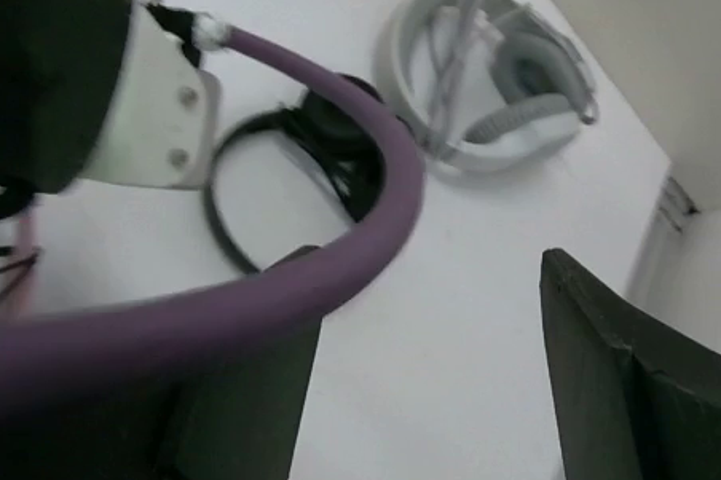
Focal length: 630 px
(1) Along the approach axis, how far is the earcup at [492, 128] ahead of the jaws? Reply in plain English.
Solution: Still 320 mm.
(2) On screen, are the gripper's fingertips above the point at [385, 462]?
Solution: Yes.
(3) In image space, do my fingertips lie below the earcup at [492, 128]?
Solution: Yes.
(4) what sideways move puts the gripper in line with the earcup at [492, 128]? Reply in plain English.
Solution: 38 mm to the right.
